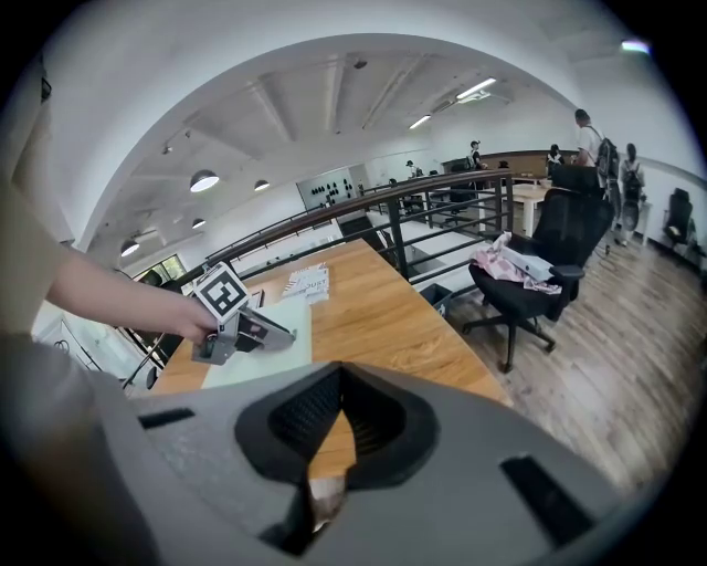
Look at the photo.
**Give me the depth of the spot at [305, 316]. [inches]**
16.7 inches

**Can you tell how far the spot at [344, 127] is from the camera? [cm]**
477.4 centimetres

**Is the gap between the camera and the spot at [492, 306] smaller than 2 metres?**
Yes

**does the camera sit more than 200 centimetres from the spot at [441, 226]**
Yes

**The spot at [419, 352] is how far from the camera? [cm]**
28.8 centimetres

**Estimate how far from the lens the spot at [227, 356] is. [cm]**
23.5 centimetres

